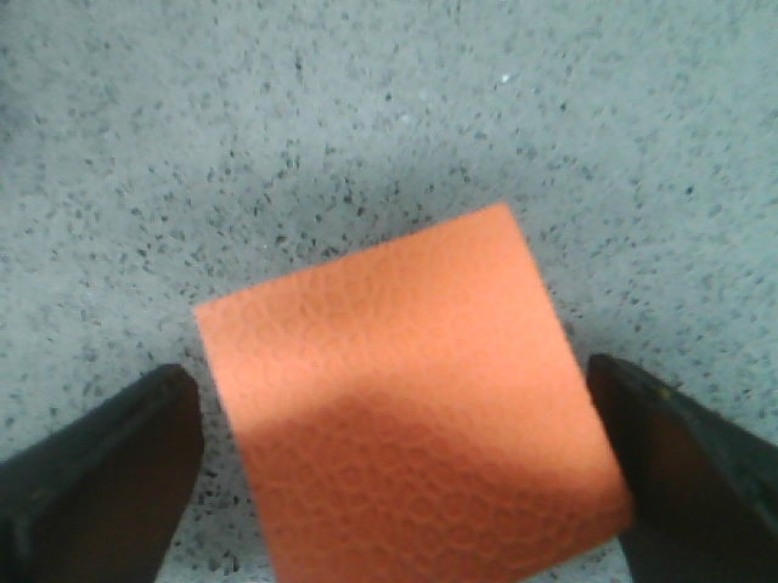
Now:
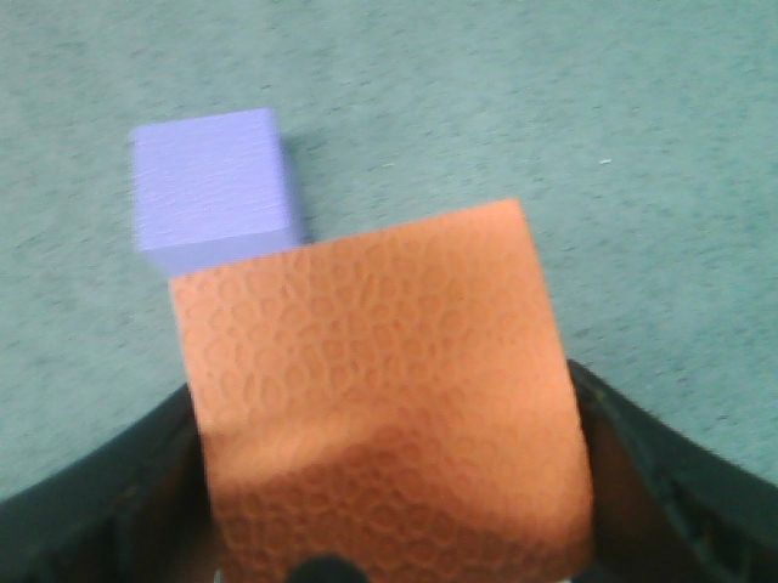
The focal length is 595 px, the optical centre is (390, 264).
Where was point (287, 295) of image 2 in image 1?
moved
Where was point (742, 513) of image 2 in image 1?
on the gripper
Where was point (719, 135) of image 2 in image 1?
[692, 49]
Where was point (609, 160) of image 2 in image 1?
[510, 73]
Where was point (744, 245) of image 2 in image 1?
[709, 237]
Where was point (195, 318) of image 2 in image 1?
moved
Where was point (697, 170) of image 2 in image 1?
[649, 104]
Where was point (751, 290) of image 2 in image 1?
[711, 315]
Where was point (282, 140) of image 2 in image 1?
out of view
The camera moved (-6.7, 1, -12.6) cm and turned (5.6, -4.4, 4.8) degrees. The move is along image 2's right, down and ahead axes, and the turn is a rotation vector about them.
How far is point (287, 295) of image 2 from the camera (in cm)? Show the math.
Same point in image 1: it moved, so can't triangulate
Depth ≈ 9.2 cm
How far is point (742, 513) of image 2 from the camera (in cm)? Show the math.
Same point in image 1: it moves with the camera, so can't triangulate
Depth ≈ 6.5 cm
